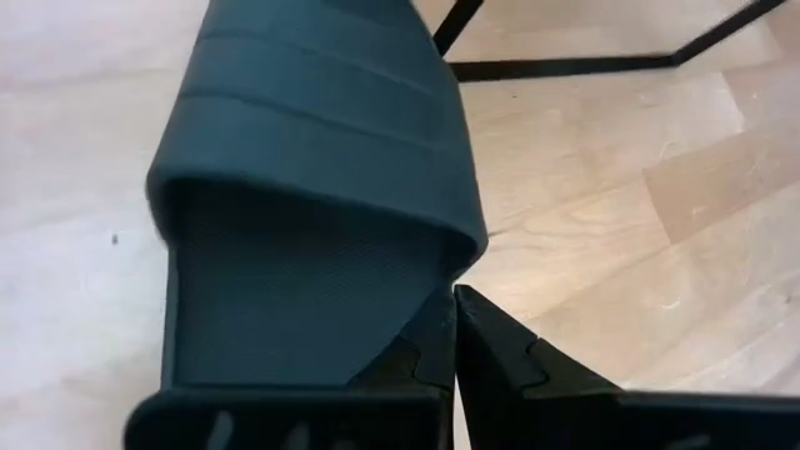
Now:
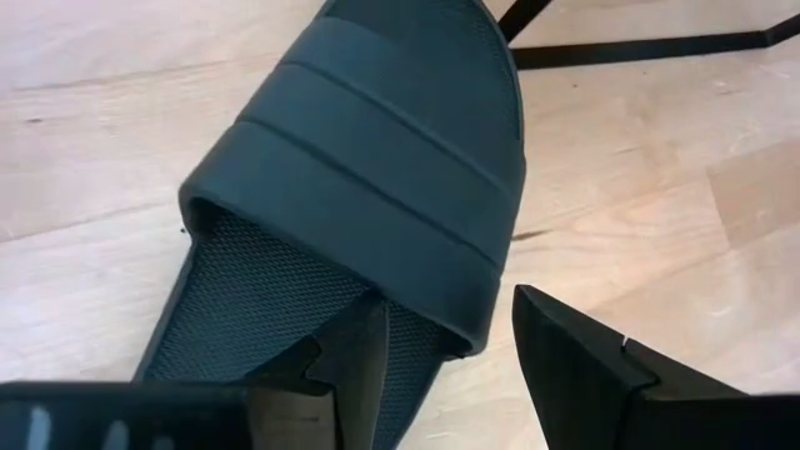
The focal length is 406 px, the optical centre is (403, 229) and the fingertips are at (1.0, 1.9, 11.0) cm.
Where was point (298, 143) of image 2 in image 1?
[249, 101]
